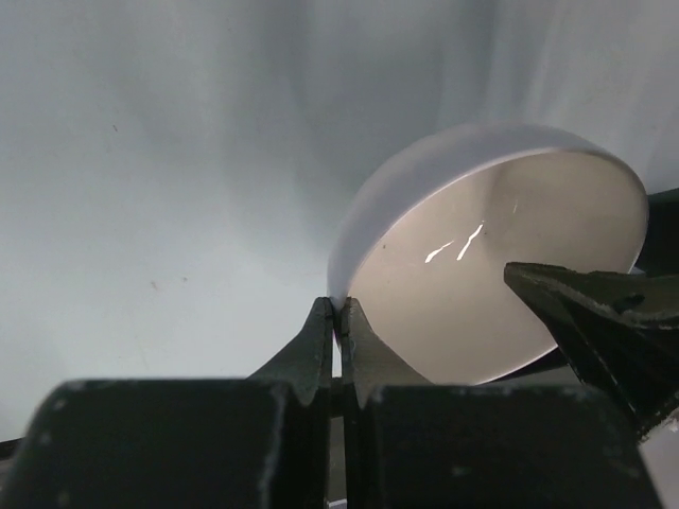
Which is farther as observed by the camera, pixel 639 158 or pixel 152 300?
pixel 639 158

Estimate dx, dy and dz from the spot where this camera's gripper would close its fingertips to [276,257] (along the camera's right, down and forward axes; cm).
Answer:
(-3.3, -1.8, 6.5)

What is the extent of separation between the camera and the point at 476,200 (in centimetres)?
17.5

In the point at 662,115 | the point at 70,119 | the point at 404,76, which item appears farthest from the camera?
the point at 662,115

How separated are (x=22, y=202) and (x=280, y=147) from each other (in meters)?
0.107

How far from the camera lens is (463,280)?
192 mm

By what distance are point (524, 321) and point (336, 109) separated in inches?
5.02

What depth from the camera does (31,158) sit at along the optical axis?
0.159m

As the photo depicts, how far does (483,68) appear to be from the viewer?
0.615 ft

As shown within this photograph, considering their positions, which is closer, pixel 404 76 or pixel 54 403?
pixel 54 403

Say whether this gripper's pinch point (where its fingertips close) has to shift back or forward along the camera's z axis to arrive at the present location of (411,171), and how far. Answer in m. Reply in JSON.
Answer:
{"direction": "back", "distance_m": 0.022}

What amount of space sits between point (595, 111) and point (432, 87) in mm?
98

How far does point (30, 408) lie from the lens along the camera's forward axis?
226mm

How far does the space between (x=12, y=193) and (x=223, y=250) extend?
0.283ft

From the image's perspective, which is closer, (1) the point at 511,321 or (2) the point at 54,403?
(2) the point at 54,403

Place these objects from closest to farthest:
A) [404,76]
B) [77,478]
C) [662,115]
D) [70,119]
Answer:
1. [77,478]
2. [70,119]
3. [404,76]
4. [662,115]

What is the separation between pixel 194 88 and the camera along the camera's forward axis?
161 mm

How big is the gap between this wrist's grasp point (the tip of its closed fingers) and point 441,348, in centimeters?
6.4

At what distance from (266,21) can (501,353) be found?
17.0 centimetres

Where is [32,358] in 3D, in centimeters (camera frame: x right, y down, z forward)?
(-15.8, 5.1, 20.8)

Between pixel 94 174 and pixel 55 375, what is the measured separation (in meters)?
0.121

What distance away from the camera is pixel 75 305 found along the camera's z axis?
19.9cm

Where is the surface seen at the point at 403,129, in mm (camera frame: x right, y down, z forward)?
(28, -60, 194)

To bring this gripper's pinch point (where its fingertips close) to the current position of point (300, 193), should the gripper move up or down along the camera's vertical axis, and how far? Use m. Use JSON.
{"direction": "up", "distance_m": 0.048}

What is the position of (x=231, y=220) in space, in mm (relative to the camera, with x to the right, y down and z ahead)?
(-53, -18, 196)

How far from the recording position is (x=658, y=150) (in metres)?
0.243

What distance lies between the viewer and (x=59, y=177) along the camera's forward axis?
0.542ft
